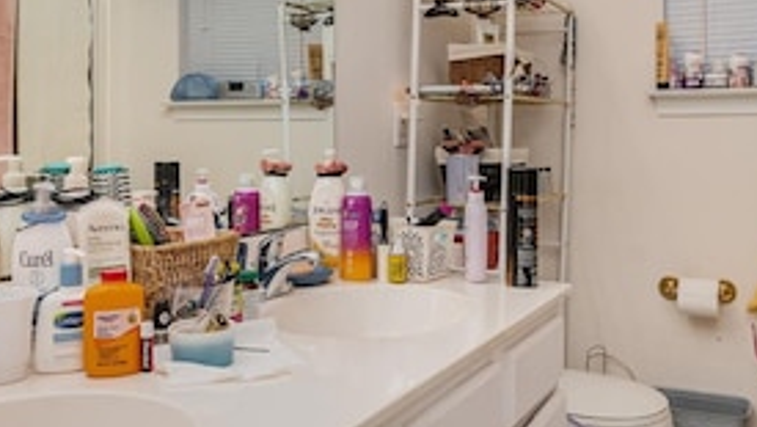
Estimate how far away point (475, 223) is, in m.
1.713
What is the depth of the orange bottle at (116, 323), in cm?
102.8
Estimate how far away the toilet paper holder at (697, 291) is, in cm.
242.5
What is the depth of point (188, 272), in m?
1.220
